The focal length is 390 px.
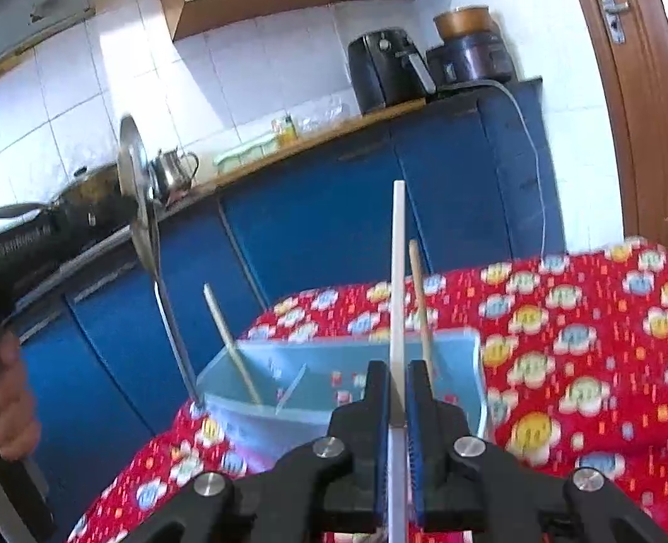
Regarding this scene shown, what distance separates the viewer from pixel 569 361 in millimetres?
271

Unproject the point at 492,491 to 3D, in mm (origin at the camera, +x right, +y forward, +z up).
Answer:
(27, 56, -39)

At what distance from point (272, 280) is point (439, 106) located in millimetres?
662

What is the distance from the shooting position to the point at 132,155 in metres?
0.223

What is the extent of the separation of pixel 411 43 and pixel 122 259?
1.090 meters

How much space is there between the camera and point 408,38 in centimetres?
112.6

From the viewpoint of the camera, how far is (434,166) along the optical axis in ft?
3.396

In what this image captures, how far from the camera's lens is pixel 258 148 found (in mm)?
1183

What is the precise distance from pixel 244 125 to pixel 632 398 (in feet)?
4.300

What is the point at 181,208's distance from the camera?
28.02 inches

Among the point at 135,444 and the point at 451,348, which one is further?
the point at 135,444

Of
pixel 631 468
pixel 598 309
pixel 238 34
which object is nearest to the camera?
pixel 631 468

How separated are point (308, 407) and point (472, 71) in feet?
4.391

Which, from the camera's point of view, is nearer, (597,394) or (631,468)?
(631,468)

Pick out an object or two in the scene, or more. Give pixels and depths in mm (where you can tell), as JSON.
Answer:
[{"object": "white chopstick", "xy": [396, 278]}, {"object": "spoon", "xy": [144, 241], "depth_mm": 235}, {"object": "tablecloth", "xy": [613, 372], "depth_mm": 235}, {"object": "blue box", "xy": [342, 391], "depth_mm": 266}]

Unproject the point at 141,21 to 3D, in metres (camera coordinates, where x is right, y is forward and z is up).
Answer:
(-0.693, 0.997, 0.831)

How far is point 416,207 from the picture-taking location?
1027 millimetres

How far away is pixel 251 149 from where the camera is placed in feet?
3.848
